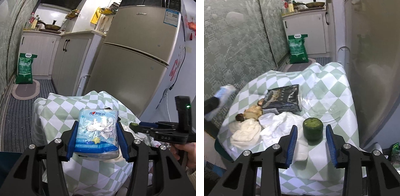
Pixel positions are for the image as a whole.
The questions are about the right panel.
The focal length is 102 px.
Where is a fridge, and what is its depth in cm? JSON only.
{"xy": [377, 55], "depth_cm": 14.8}
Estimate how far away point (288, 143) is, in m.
0.085
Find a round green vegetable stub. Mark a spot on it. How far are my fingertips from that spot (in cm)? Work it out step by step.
Where the fingertips would meet: pixel (312, 129), depth ≈ 12.9 cm
Round green vegetable stub: pixel (313, 130), depth ≈ 12.5 cm
Forward = object depth - fingertip depth = 12.5 - 12.9 = -0.4 cm
Right of the fingertips ≈ 0.1 cm
Down from the fingertips ≈ 0.0 cm
Total distance = sqrt(forward^2 + right^2 + down^2) = sqrt((-0.4)^2 + 0.1^2 + 0.0^2) = 0.4 cm
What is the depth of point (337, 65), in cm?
25.3
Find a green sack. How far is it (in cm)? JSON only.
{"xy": [297, 49], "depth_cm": 122.5}
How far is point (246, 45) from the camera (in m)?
0.560
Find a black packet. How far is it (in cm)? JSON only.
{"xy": [283, 97], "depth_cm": 17.3}
